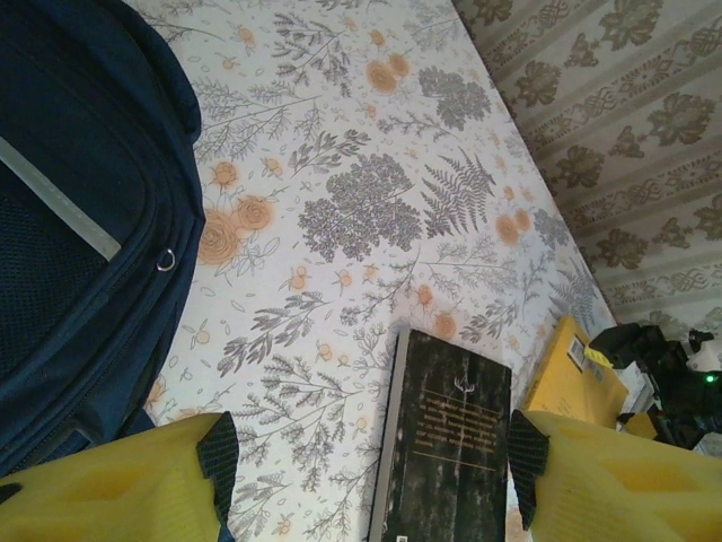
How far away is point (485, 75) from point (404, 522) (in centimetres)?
56.8

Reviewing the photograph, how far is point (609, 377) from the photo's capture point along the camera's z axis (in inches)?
22.34

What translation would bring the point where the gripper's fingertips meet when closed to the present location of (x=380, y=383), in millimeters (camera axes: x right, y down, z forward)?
(12, 64, 295)

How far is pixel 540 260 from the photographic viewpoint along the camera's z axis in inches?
22.67

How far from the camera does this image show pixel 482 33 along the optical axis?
686 mm

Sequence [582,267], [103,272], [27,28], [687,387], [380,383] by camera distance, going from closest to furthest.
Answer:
[103,272], [27,28], [380,383], [687,387], [582,267]

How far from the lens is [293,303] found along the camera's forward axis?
14.29 inches

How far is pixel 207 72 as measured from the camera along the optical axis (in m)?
0.374

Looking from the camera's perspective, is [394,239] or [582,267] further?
[582,267]

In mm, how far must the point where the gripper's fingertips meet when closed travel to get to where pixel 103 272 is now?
159

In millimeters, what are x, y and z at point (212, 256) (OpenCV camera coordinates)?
(-116, -11, 335)

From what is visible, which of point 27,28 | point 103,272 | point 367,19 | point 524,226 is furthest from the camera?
point 524,226

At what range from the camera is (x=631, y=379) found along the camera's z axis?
0.626 meters

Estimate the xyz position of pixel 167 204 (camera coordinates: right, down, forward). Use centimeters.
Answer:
(-10.9, -3.7, 24.2)

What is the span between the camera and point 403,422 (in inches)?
14.63

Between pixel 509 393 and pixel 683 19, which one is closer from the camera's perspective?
pixel 509 393

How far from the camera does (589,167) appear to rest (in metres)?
0.652

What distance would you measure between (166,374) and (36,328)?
0.127m

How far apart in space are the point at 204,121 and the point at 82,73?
0.131m

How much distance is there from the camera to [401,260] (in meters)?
0.440

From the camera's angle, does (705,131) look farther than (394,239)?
Yes

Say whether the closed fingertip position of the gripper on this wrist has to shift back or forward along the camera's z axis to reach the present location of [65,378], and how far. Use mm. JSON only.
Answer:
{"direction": "forward", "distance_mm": 102}

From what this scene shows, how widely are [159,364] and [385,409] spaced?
195mm

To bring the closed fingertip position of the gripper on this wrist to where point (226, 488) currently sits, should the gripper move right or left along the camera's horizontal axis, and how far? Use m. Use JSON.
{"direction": "left", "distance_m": 0.030}

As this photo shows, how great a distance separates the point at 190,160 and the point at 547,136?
58.1 centimetres

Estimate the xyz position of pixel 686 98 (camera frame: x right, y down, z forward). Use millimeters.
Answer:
(399, -214, 539)

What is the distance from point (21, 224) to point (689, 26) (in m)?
0.676
